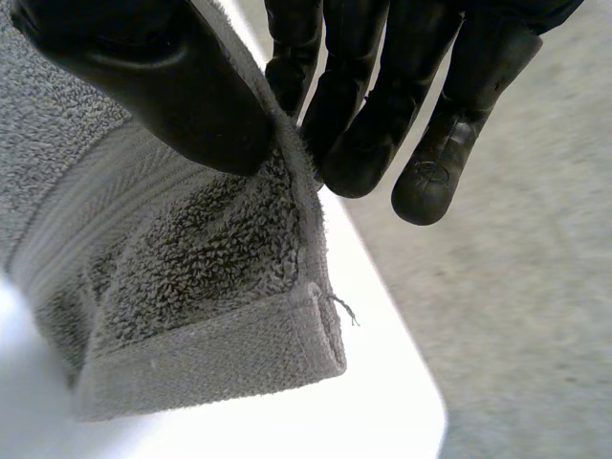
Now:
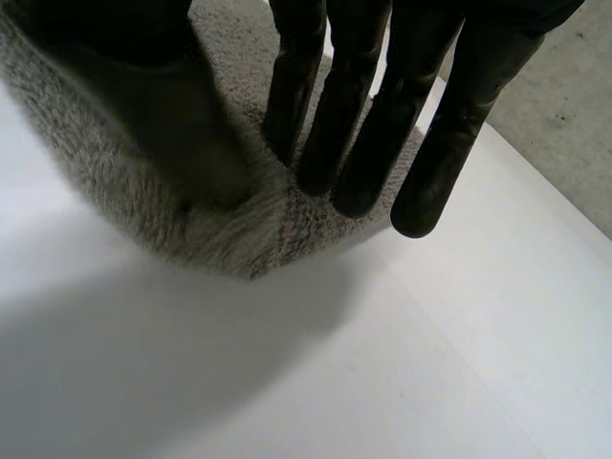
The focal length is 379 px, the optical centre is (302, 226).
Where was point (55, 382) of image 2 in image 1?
out of view
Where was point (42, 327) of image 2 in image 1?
out of view
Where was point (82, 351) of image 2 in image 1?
out of view
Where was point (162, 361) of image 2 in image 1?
out of view
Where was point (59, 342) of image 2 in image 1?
out of view
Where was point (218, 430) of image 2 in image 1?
out of view
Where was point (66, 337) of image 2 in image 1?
out of view
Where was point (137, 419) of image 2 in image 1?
out of view
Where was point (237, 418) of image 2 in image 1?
out of view
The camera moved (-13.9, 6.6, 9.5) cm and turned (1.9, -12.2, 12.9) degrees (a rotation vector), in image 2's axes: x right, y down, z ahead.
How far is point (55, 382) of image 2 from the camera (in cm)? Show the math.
In image 1: out of view, so can't triangulate
Estimated depth ~ 11.3 cm
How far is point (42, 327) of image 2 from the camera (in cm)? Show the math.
In image 1: out of view, so can't triangulate
Estimated depth ~ 11.9 cm
